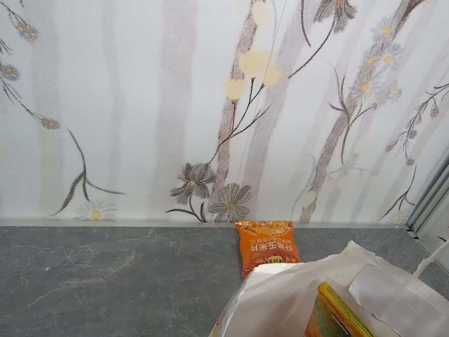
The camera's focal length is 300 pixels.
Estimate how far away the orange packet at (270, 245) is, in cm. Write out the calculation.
Actual size ≈ 11.5 cm
Edges: (240, 249), (294, 242)
Size in the image = sqrt((294 - 240)^2 + (249 - 242)^2) = 54 px
Depth = focal length * actual size / size in the image = 300 * 11.5 / 54 = 63.9 cm
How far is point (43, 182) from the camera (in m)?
0.540
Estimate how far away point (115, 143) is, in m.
0.541
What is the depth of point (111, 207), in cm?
60.9
